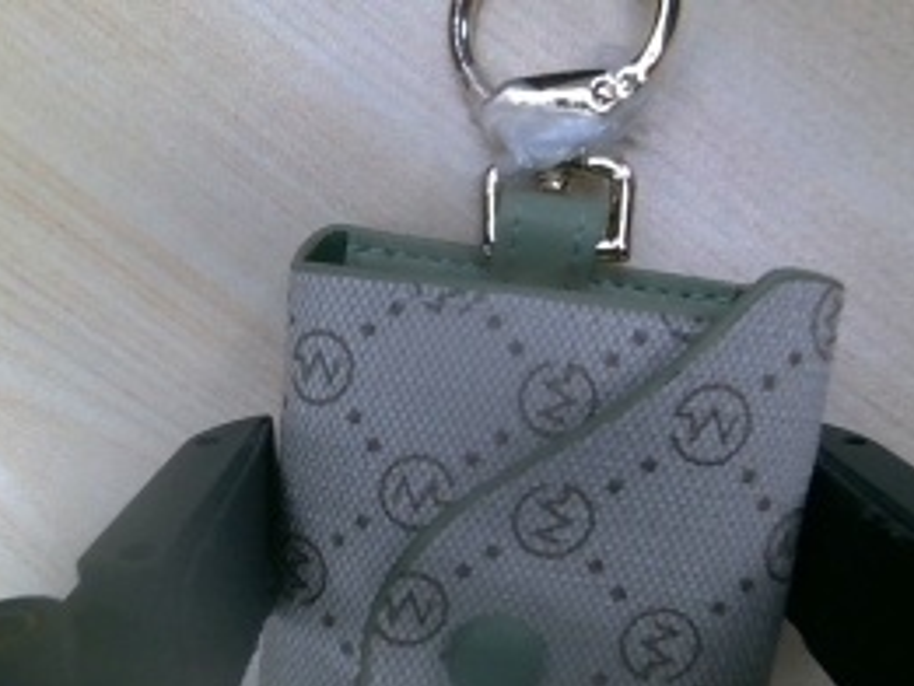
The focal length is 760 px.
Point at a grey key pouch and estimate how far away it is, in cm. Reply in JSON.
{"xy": [551, 411], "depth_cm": 7.0}
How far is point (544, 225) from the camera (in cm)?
9.1
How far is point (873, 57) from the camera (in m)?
0.094
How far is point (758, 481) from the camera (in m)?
0.080
